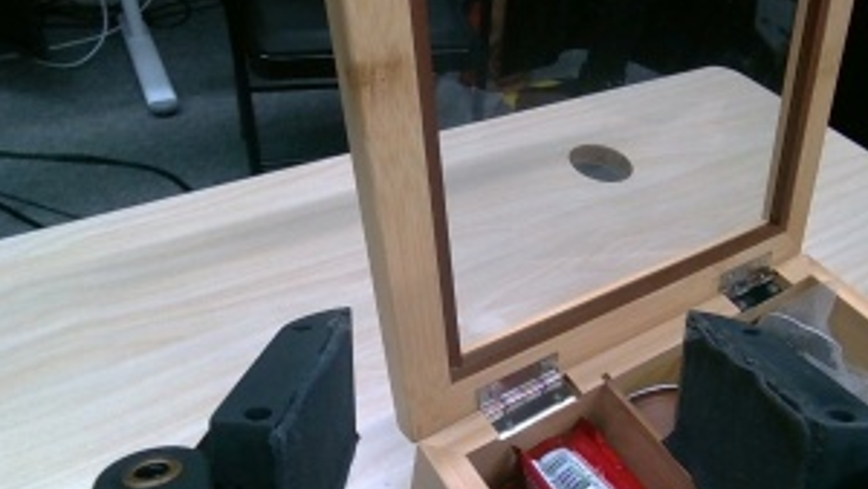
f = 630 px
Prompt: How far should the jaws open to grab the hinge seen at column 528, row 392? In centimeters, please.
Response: It's about 1.8 cm across.

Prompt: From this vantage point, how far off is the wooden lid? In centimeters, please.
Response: About 21.2 cm.

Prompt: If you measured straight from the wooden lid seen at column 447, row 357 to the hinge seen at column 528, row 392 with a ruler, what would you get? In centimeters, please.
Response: It's about 4.1 cm.

